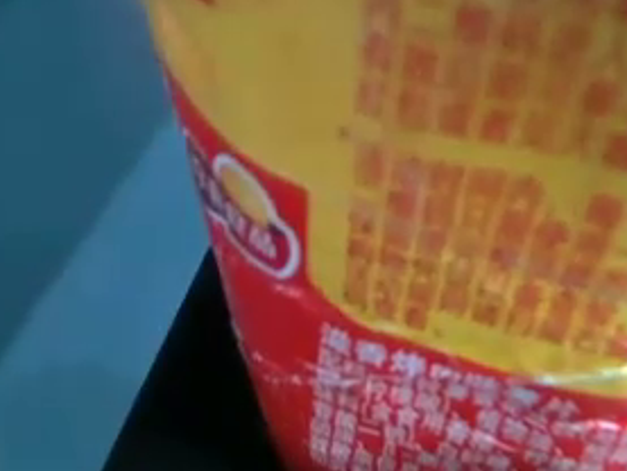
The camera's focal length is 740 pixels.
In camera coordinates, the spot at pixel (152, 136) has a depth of 0.419 m.
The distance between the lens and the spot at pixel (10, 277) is 0.342 m.
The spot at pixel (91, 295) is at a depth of 0.340 m.
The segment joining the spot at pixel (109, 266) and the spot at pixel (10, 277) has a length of 0.044 m.
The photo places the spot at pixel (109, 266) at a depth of 0.353 m.
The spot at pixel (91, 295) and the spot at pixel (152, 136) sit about 0.115 m from each other.
